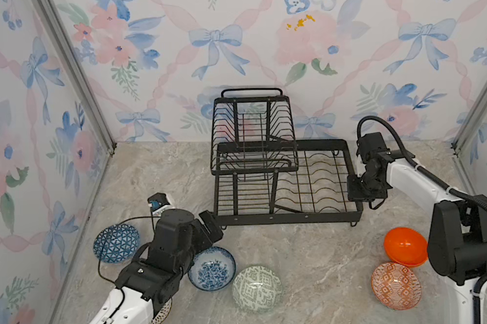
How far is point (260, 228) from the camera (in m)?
1.027
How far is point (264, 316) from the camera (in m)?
0.873
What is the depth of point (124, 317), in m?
0.513
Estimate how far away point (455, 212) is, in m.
0.588
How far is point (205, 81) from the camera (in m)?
1.074
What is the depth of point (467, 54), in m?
1.010
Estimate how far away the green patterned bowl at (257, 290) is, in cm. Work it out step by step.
Endpoints: (257, 266), (257, 313)
Real span ≈ 11.0 cm
Apparent span = 313 - 266 = 47 px
Focal length ≈ 370 px
Distance = focal length × real span / apparent span = 370 × 11.0 / 47 = 86.6 cm
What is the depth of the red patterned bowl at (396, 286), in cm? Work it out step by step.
Endpoints: (370, 286), (421, 286)
Real span ≈ 11.8 cm
Apparent span = 421 - 370 = 51 px
Distance = focal length × real span / apparent span = 370 × 11.8 / 51 = 85.6 cm
